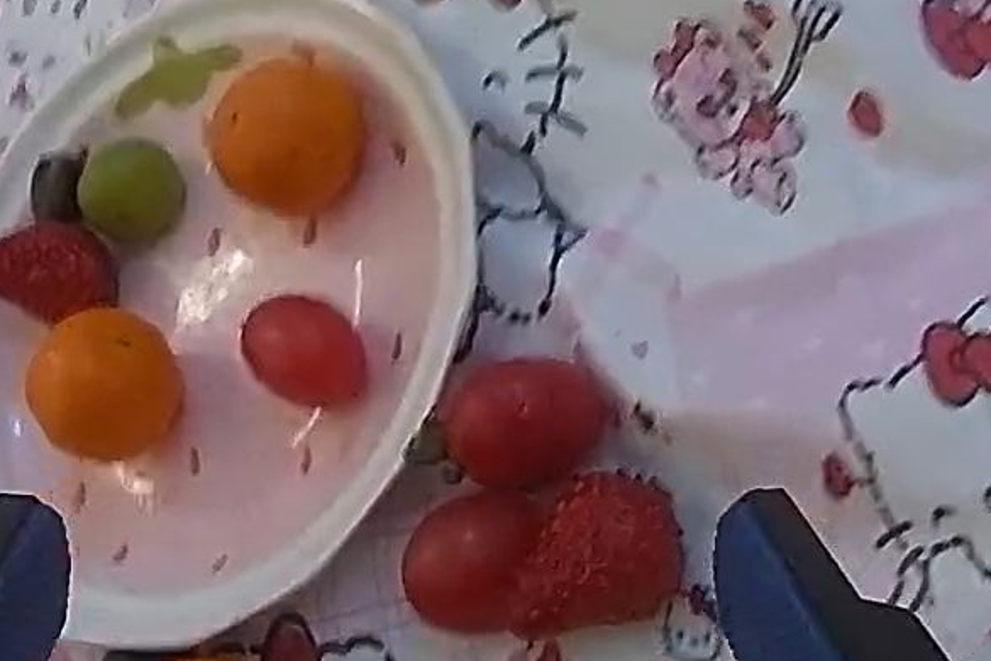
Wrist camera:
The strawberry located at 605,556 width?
31 millimeters

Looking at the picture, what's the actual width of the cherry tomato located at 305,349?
32 millimeters

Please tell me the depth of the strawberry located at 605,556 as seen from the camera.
192 millimeters

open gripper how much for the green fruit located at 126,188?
35 millimeters

